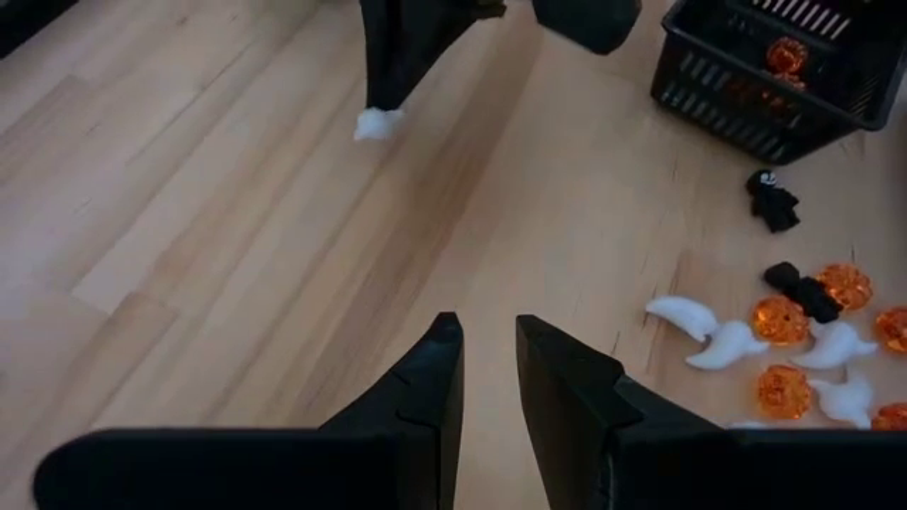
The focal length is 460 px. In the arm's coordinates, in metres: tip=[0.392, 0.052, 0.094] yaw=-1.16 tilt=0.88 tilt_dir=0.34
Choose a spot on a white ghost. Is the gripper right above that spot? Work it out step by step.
White ghost: pixel (839, 346)
Spot straight below the gripper: (462, 419)
Gap right in the picture ≈ 0.174 m
Gap up in the picture ≈ 0.033 m
Picture right, in the arm's axes = (cos(yaw), sin(yaw)) = (cos(-1.16), sin(-1.16)) = (0.399, -0.917)
Picture up, in the arm's axes = (-sin(yaw), cos(yaw)) = (0.917, 0.399)
Move = gap right · picture right + gap up · picture up = 0.174 · (0.399, -0.917) + 0.033 · (0.917, 0.399) = (0.100, -0.146) m
New position = tip + move = (0.392, 0.052) + (0.100, -0.146) = (0.492, -0.094) m
Distance to move = √(0.100² + (-0.146)²) = 0.177 m
Lined up (within 0.02 m)? 0.177 ≥ 0.02, so no
